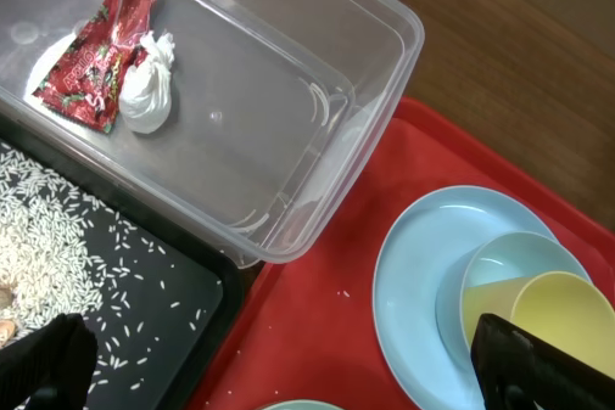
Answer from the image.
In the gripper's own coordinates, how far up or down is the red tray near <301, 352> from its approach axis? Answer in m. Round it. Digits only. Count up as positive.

-0.15

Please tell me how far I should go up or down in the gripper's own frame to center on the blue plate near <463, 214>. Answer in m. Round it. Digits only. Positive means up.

-0.09

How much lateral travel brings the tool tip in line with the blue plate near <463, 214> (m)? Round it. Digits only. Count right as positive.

+0.15

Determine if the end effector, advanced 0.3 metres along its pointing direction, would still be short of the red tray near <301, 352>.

no

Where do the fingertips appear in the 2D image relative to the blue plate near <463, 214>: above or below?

below

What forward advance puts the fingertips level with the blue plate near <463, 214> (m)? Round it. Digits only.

0.22

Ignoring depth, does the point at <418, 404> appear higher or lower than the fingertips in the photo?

lower

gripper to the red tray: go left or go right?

right

